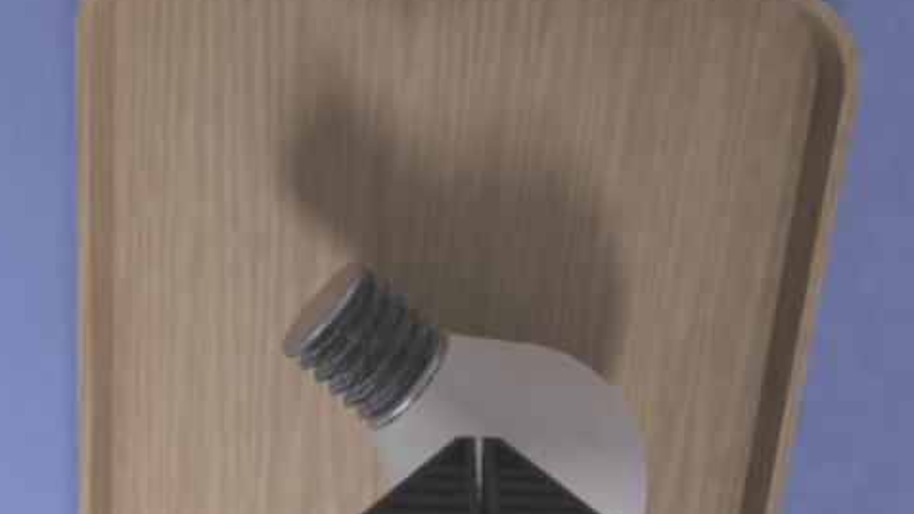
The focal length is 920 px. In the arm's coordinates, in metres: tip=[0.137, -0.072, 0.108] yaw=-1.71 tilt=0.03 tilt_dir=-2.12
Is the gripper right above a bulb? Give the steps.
Bulb: at (468, 394)
Going straight down, the gripper lands at: (463, 281)
Gap right in the image ≈ 0.000 m
Gap up in the image ≈ -0.008 m
Image right, in the arm's axes = (cos(yaw), sin(yaw)) = (cos(-1.71), sin(-1.71)) = (-0.139, -0.990)
Image up, in the arm's axes = (-sin(yaw), cos(yaw)) = (0.990, -0.139)
Move = gap right × image right + gap up × image up = 0.000 × (-0.139, -0.990) + (-0.008) × (0.990, -0.139) = (-0.008, 0.001) m
Target = tip + move = (0.137, -0.072) + (-0.008, 0.001) = (0.129, -0.071) m
Length of the move = √((-0.008)² + 0.001²) = 0.008 m
Lined up (within 0.02 m)? 0.008 < 0.02, so yes
